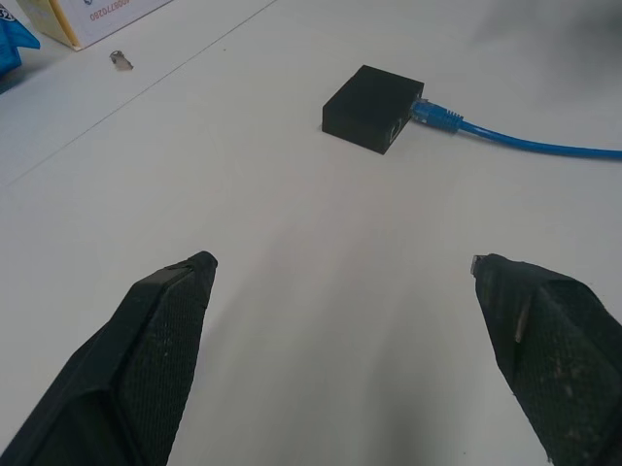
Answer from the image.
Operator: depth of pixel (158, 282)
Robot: 0.076 m or so.
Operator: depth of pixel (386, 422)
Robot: 0.141 m or so.
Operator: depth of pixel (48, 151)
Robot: 0.240 m or so.
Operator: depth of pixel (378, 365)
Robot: 0.153 m or so.
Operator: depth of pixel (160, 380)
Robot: 0.069 m or so.
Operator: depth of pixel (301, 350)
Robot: 0.159 m or so.
